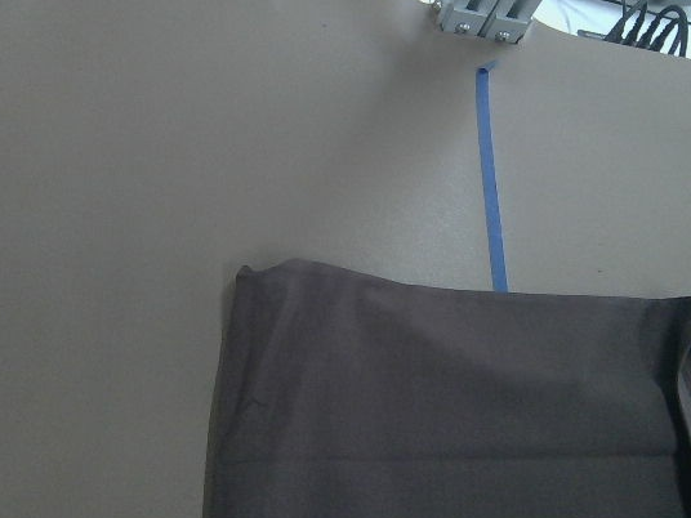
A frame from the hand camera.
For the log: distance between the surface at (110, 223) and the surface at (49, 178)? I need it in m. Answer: roughly 0.045 metres
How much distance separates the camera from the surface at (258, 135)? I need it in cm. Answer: roughly 38.8 centimetres
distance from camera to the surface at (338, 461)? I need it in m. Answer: roughly 0.314 metres
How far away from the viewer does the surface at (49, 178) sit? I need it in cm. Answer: roughly 34.3 centimetres
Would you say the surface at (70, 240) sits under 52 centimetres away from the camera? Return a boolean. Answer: true
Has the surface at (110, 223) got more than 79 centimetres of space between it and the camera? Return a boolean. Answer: false
